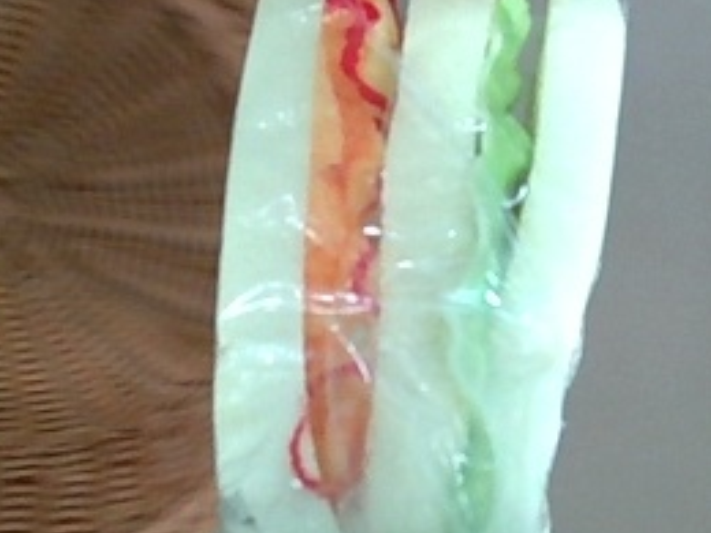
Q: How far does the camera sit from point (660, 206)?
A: 40.8 cm
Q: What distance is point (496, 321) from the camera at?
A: 11.4 cm
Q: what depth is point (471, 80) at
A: 12.0 cm
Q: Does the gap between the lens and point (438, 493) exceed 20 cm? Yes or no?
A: no
